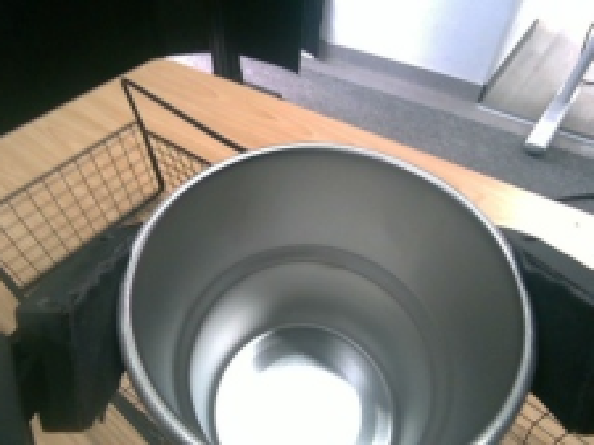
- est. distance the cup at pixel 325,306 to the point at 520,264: 5.9 centimeters
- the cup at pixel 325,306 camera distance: 12.3 centimeters
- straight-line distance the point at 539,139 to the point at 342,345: 162.0 centimeters
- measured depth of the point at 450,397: 8.5 centimeters
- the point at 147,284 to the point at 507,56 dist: 208.1 centimeters
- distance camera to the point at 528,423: 24.6 centimeters
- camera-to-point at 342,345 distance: 12.4 centimeters
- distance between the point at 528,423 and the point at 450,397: 21.0 centimeters
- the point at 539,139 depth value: 146.7 centimeters
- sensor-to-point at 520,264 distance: 7.8 centimeters
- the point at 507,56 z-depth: 178.5 centimeters
